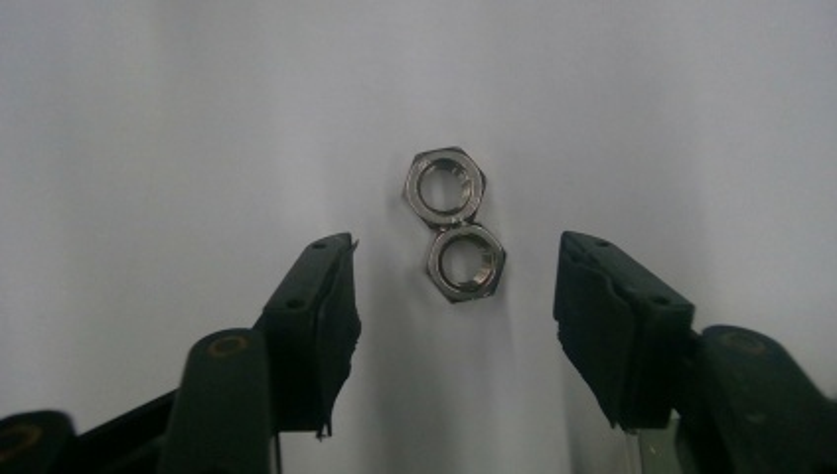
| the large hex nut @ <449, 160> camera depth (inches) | 4 |
